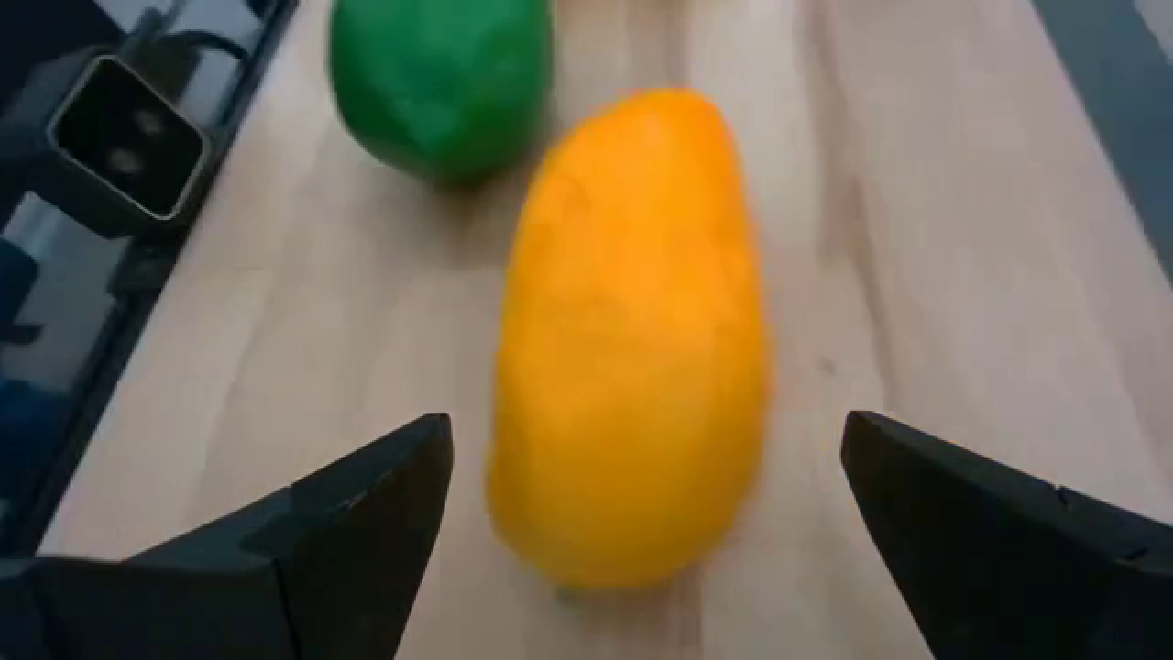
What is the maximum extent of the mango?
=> ~104 millimeters
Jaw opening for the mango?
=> ~52 millimeters
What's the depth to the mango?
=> ~102 millimeters
